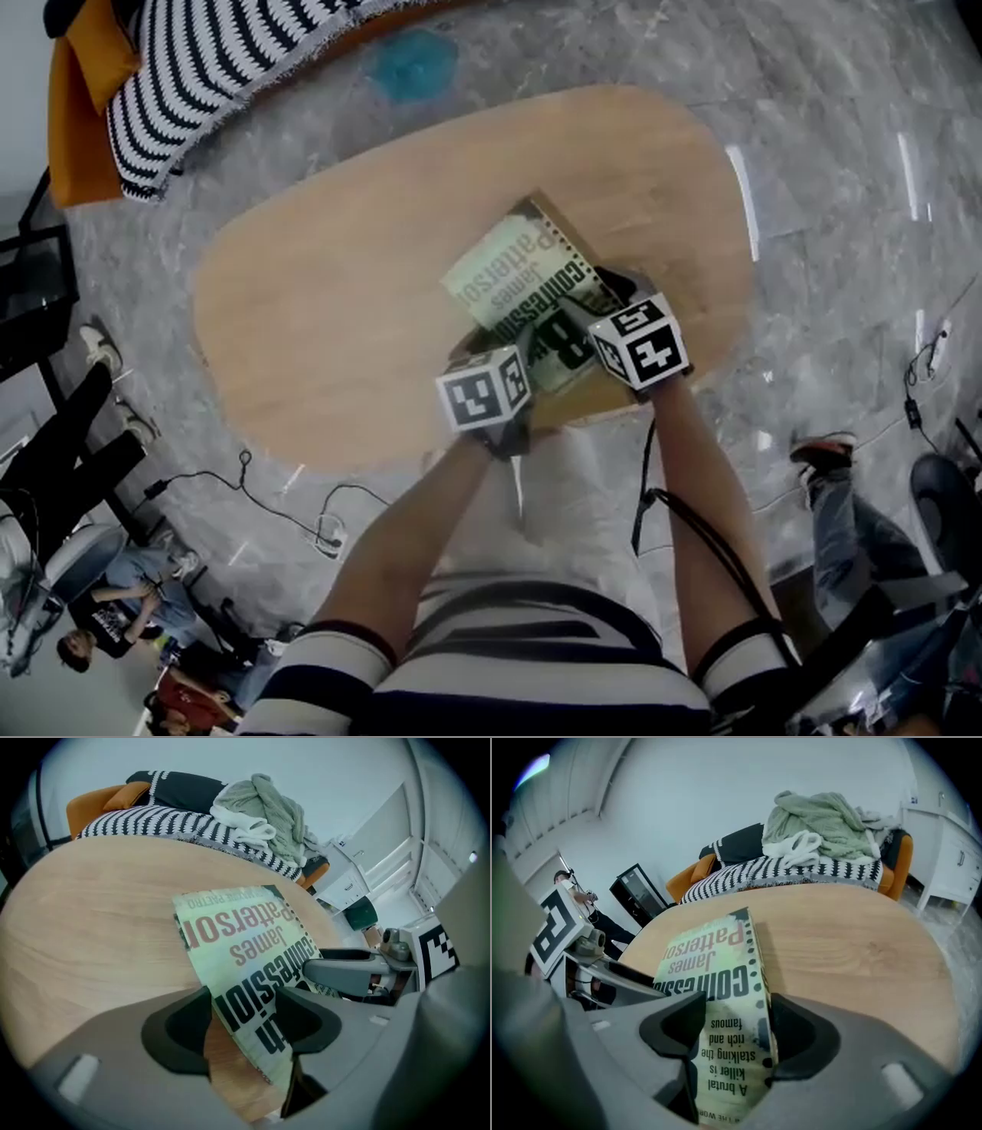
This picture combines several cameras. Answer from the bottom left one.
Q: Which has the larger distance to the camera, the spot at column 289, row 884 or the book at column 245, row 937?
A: the spot at column 289, row 884
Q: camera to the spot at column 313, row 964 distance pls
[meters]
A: 0.113 m
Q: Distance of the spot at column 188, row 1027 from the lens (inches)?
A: 2.2 in
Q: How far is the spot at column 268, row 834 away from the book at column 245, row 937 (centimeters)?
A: 66.0 cm
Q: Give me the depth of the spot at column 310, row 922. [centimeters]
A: 27.0 cm
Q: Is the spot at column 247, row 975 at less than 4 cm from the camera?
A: no
